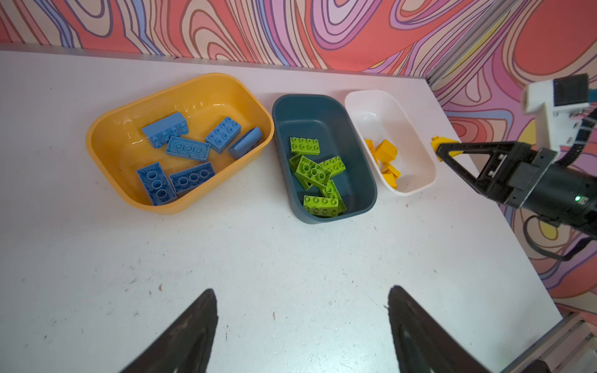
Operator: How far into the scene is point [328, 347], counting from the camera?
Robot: 32.2 centimetres
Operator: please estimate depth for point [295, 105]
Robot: 43.3 centimetres
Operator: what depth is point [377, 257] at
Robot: 40.6 centimetres
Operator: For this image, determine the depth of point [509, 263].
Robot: 50.6 centimetres
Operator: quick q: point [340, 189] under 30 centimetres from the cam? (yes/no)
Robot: no
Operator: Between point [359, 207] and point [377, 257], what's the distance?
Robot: 9.9 centimetres
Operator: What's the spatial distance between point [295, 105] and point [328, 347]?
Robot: 40.7 centimetres
